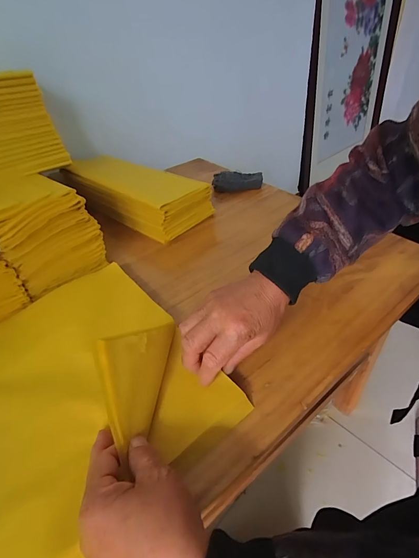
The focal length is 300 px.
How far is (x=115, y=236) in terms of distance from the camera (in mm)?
580

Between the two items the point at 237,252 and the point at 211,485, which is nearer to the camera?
the point at 211,485

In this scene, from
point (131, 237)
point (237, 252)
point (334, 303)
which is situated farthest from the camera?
point (131, 237)

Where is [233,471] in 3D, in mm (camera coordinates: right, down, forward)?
(22, 171, 261)

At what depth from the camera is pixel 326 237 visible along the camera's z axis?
0.985 feet

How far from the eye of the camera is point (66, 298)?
0.431 metres

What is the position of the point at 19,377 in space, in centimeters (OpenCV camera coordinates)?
(-20.6, 10.9, 34.6)

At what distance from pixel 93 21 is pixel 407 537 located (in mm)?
727

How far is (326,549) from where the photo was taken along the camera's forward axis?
176 millimetres

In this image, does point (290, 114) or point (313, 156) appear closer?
point (290, 114)

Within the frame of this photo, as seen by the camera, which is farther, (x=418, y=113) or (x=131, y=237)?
(x=131, y=237)

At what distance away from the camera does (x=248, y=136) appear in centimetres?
115.7

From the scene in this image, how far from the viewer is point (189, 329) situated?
308mm

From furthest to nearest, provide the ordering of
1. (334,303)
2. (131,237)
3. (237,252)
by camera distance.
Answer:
(131,237) > (237,252) > (334,303)

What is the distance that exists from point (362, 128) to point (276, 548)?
6.168 feet

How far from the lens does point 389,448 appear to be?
0.646 metres

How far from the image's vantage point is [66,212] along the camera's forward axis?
0.422 metres

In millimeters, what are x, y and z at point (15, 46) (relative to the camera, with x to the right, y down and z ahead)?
(-272, -329, 467)

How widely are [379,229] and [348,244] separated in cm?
4.4

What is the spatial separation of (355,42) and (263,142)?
635 millimetres

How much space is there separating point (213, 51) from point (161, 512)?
950 millimetres

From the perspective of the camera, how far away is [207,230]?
57.4cm

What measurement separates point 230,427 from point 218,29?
0.863 meters
